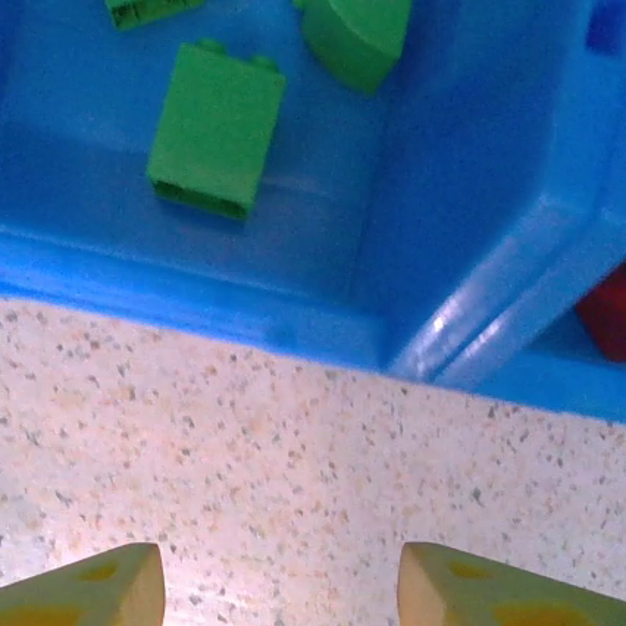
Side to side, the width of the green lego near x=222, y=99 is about 31 mm.
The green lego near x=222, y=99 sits 161 mm from the camera.
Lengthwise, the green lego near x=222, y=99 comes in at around 44 mm.
